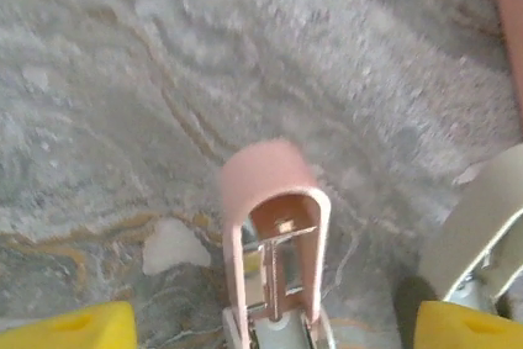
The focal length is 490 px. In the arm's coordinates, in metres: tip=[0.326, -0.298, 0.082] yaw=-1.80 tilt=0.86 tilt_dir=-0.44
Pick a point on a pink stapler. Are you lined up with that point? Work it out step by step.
Pink stapler: pixel (274, 209)
Where the gripper would land if lowered straight down: (239, 333)
Offset right in the image ≈ 0.000 m
Offset up in the image ≈ 0.025 m
Image right, in the arm's axes = (cos(yaw), sin(yaw)) = (cos(-1.80), sin(-1.80)) = (-0.227, -0.974)
Image up, in the arm's axes = (-sin(yaw), cos(yaw)) = (0.974, -0.227)
Move = offset right × image right + offset up × image up = 0.000 × (-0.227, -0.974) + 0.025 × (0.974, -0.227) = (0.024, -0.006) m
Target = tip + move = (0.326, -0.298) + (0.024, -0.006) = (0.350, -0.304) m
Distance to move = √(0.024² + (-0.006)²) = 0.025 m
Lined up (within 0.02 m)? 0.025 ≥ 0.02, so no
